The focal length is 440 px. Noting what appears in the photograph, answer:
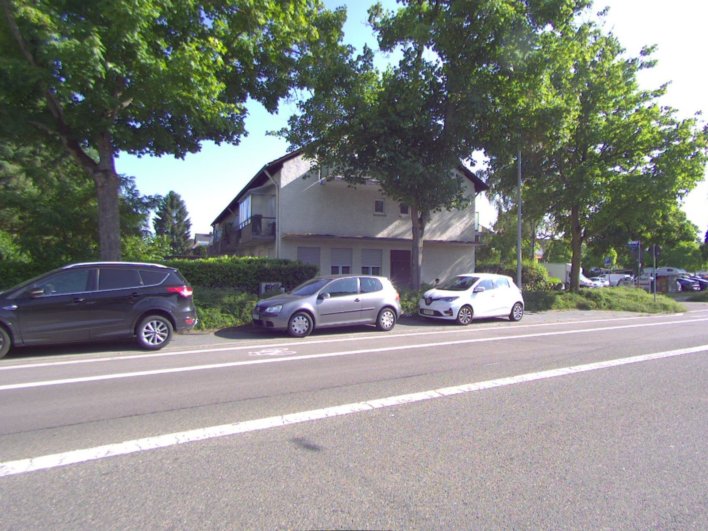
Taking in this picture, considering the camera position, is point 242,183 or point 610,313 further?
point 242,183

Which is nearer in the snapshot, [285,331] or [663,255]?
[285,331]

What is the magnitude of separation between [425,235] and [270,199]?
9194 millimetres

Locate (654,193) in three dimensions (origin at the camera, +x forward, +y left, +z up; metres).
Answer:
(21.14, -14.43, 3.35)

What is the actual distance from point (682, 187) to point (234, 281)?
757 inches

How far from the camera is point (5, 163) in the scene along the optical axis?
21.6m

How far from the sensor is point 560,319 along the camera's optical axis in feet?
48.3

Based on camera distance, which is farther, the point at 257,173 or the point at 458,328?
the point at 257,173

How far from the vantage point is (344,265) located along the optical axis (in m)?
24.0

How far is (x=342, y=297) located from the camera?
1117 centimetres

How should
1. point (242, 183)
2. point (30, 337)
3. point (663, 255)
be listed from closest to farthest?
point (30, 337)
point (242, 183)
point (663, 255)

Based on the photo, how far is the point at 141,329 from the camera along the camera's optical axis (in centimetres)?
882

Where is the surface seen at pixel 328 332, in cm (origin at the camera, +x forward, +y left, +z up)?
(1089, 62, -161)

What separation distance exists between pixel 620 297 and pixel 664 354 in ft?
48.5

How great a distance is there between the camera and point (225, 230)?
31.5 m

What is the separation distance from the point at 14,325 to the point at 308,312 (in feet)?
18.9

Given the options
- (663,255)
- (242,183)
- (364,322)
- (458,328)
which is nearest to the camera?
(458,328)

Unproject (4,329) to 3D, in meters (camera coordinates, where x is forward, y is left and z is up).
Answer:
(7.53, 6.10, -1.08)

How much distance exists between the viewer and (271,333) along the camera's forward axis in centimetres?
1043

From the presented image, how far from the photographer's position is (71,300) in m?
7.99

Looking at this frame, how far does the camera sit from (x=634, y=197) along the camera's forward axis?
70.4 feet

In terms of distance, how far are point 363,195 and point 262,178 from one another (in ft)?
21.5

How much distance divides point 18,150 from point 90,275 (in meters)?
20.1
